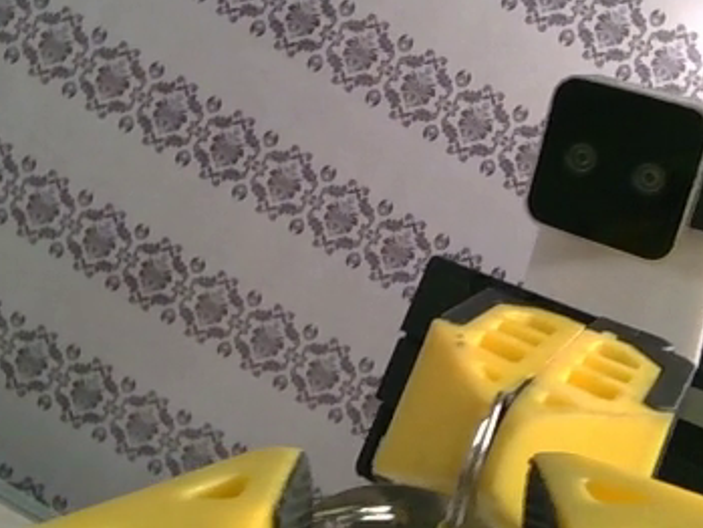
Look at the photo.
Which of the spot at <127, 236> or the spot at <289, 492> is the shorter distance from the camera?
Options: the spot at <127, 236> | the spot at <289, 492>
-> the spot at <289, 492>
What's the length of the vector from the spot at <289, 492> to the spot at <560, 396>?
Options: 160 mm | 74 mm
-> 74 mm
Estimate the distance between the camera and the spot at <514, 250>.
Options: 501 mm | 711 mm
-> 711 mm
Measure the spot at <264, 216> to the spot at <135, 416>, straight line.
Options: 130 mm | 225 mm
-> 225 mm
